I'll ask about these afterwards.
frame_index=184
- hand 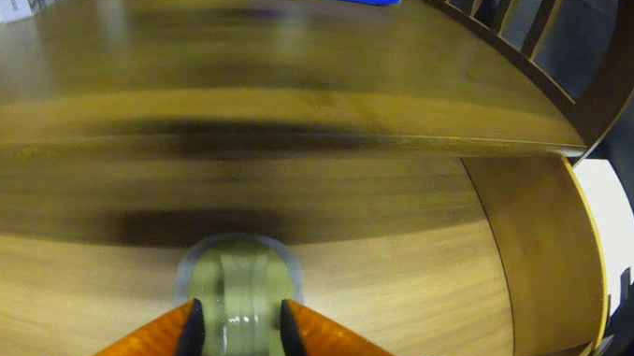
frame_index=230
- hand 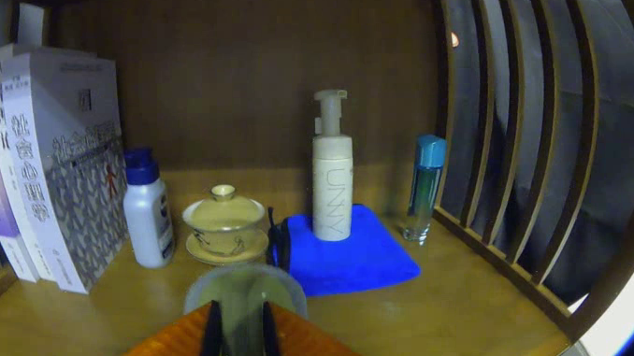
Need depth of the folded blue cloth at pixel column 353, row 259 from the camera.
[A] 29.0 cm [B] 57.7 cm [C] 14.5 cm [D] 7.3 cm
[A]
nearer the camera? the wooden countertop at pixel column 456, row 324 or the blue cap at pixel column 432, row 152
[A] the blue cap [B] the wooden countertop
[B]
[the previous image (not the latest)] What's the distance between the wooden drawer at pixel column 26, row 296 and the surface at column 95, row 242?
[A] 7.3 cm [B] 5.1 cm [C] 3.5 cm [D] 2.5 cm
[A]
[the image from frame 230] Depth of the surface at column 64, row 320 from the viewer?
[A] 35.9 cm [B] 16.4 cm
[B]
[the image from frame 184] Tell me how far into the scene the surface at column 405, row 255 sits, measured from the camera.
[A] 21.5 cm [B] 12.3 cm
[A]
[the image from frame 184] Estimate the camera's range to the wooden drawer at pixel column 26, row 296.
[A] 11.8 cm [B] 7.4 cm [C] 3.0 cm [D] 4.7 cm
[A]
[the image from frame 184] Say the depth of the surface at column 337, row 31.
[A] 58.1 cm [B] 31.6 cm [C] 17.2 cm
[C]
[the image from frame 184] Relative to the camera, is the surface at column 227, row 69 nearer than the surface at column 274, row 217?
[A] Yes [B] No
[A]
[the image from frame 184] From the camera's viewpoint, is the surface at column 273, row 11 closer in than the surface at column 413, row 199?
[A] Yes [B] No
[A]
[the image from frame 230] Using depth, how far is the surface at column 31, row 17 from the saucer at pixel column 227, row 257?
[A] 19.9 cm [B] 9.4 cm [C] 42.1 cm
[C]
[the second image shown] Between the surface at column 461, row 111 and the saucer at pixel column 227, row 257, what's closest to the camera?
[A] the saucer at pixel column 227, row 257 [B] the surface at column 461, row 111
[A]
